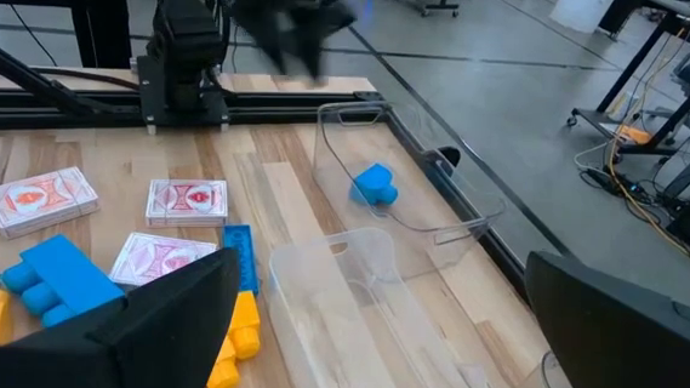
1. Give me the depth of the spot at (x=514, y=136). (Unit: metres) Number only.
2.90
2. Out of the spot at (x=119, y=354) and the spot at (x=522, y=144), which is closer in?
spot at (x=119, y=354)
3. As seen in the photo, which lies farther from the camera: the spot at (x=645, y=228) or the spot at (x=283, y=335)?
spot at (x=645, y=228)
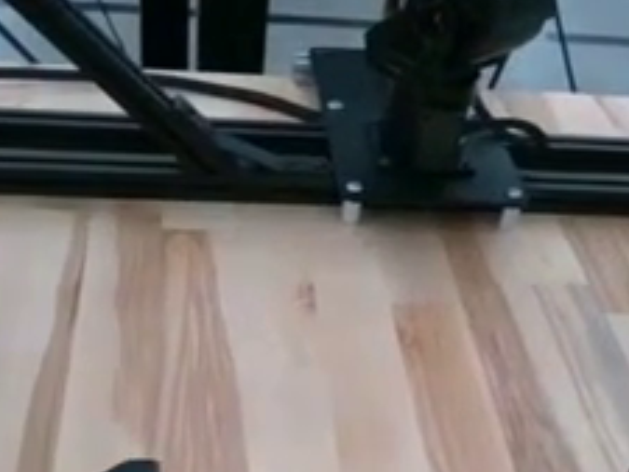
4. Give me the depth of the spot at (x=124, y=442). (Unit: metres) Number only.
0.43
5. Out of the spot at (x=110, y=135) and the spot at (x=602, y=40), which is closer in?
spot at (x=110, y=135)
